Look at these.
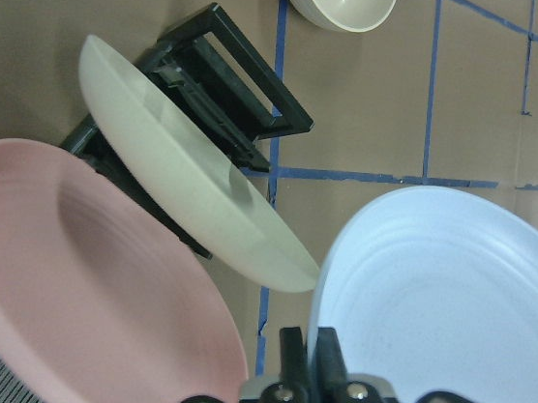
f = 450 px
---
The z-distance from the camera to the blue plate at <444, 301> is 206 mm.
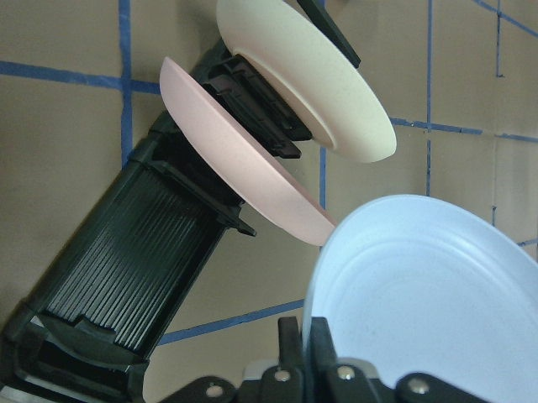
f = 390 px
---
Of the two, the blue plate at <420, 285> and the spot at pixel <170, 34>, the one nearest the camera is the blue plate at <420, 285>.
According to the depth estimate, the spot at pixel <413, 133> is 610 mm from the camera.
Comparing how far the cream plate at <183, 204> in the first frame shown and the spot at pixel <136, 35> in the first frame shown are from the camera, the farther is the spot at pixel <136, 35> in the first frame shown.
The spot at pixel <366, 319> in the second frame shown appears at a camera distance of 192 mm.
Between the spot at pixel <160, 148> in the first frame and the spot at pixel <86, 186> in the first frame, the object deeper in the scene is the spot at pixel <86, 186> in the first frame.
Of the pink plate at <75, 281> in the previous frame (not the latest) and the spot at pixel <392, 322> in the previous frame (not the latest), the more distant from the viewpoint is the pink plate at <75, 281> in the previous frame (not the latest).
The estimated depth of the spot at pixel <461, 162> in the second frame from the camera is 703 mm.
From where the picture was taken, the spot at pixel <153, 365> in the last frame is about 369 mm away.
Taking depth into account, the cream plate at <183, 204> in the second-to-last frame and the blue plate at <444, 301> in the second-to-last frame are 127 mm apart.
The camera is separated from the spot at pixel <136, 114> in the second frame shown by 349 mm.
